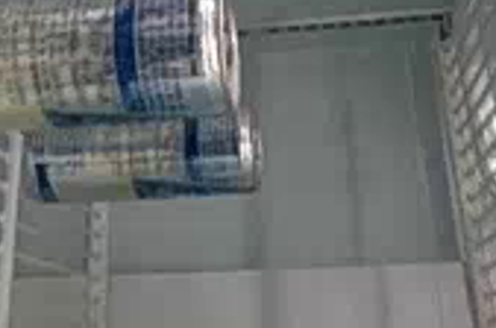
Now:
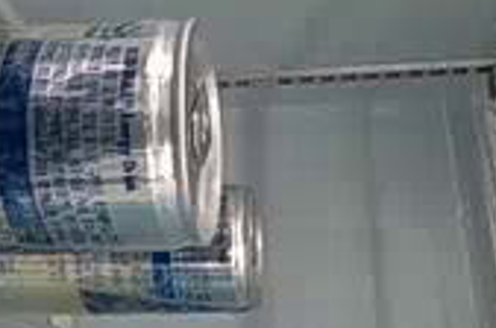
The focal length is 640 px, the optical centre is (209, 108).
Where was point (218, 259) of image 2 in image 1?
[232, 153]
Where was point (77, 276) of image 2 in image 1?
[130, 170]
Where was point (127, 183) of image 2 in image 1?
[192, 72]
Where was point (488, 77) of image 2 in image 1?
[440, 23]
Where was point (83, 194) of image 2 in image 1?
[167, 80]
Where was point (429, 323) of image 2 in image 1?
[393, 219]
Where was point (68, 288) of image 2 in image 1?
[124, 179]
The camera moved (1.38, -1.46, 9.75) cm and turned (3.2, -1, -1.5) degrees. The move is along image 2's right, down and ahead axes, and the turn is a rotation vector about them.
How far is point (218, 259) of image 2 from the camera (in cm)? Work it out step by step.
Same point in image 1: (232, 153)
Lens distortion: small
Corrected for the turn = (232, 153) rotated by (-3.2, 1, 1.5) degrees = (242, 190)
Parallax in y = 190 - 259 = -69 px
Pixels from centre = 190 - 108 = 82 px
Depth = (focal length × move down - pixels from centre × move ahead) / parallax = (640 × (-1.46) - 82 × 9.75) / (-69) = (-934.4 - 799.5) / (-69) = -1733.9 / (-69) = 25.1 cm
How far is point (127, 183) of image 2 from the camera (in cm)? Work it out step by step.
Same point in image 1: (192, 72)
Lens distortion: small
Corrected for the turn = (192, 72) rotated by (-3.2, 1, 1.5) degrees = (204, 107)
Parallax in x = 204 - 127 = 77 px
Pixels from centre = 204 - 209 = -5 px
Depth = (focal length × move right - pixels from centre × move ahead) / parallax = (640 × 1.38 - (-5) × 9.75) / 77 = (883.2 - (-48.75)) / 77 = 931.95 / 77 = 12.1 cm
